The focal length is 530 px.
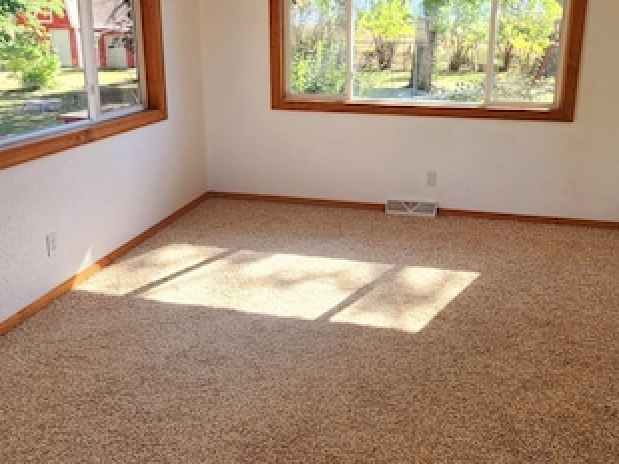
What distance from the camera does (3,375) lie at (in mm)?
2385

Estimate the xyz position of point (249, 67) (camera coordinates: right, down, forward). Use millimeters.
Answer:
(-460, -1315, 4049)

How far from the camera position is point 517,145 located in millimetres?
3669

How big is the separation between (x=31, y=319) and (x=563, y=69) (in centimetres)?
350

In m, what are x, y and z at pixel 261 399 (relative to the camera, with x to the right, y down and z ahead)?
(-0.17, 0.62, 2.20)

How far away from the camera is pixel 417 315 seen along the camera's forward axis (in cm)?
273

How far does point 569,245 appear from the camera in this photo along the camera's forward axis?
3.46 m

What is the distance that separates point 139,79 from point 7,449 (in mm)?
2392

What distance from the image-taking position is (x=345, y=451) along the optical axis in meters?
1.93

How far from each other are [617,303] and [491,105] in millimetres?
1628

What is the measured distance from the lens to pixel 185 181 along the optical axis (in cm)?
417

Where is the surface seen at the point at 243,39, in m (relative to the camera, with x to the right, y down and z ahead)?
(-0.50, -1.51, 3.97)

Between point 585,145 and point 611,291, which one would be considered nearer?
point 611,291

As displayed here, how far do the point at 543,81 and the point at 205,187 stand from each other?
9.19 feet

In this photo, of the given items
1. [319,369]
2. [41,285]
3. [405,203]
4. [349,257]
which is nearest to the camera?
[319,369]

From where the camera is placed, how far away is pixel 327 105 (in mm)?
3986

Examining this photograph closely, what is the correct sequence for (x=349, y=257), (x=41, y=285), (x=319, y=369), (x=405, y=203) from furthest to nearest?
(x=405, y=203)
(x=349, y=257)
(x=41, y=285)
(x=319, y=369)

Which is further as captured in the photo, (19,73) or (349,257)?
(349,257)

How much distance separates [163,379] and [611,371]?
6.12 ft

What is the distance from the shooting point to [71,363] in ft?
8.05

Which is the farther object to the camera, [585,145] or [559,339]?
[585,145]

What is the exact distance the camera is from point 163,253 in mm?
3512

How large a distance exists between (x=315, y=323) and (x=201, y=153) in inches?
86.1
